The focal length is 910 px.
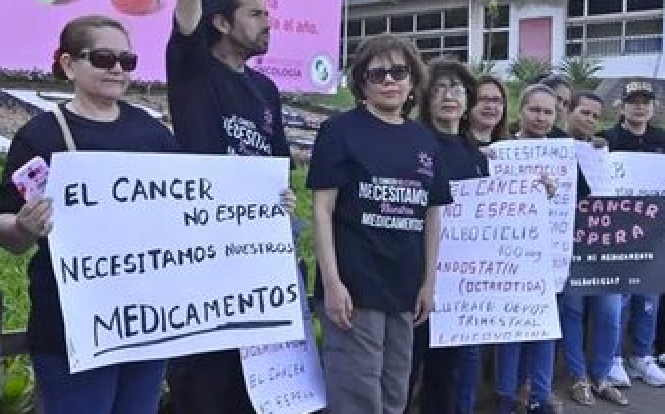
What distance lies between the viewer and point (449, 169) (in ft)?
13.3

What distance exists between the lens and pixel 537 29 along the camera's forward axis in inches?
1034

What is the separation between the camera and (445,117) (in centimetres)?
400

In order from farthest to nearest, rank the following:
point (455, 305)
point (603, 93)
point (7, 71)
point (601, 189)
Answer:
1. point (603, 93)
2. point (7, 71)
3. point (601, 189)
4. point (455, 305)

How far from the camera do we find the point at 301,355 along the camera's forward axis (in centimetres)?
353

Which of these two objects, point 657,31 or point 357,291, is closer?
point 357,291

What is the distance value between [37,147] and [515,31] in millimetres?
25119

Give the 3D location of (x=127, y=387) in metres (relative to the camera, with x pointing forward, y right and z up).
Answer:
(2.80, -0.63, -0.55)

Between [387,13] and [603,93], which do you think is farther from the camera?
[387,13]

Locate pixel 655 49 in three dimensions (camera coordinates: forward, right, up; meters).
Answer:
(24.77, 8.73, 4.28)

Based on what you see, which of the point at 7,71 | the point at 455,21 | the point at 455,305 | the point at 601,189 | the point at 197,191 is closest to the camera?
the point at 197,191

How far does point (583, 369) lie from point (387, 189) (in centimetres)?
247

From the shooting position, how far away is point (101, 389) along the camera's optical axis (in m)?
2.68

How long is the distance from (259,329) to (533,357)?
210 cm

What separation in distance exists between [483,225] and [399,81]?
42.3 inches

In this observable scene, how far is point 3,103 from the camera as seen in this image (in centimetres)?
781

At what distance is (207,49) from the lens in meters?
3.14

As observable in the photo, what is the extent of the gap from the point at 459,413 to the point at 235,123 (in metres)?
2.11

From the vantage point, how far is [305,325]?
3.42 meters

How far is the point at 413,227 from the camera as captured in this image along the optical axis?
136 inches

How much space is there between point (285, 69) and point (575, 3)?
1829 centimetres

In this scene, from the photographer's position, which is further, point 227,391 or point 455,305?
point 455,305

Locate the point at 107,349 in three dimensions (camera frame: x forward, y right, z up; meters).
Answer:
(2.64, -0.65, -0.41)
